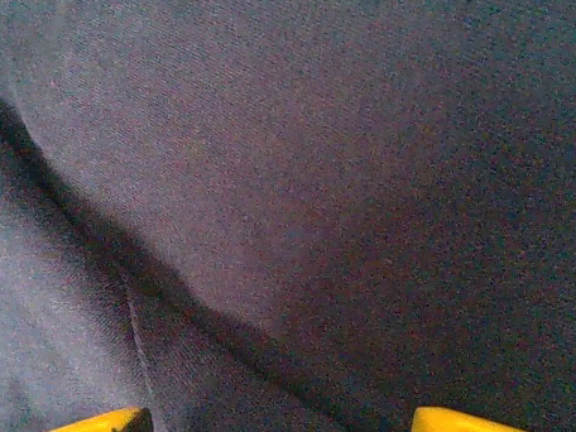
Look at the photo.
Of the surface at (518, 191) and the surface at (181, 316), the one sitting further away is the surface at (181, 316).
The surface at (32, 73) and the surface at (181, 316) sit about 0.085 m from each other.
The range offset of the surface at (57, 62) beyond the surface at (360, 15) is 0.043 m.
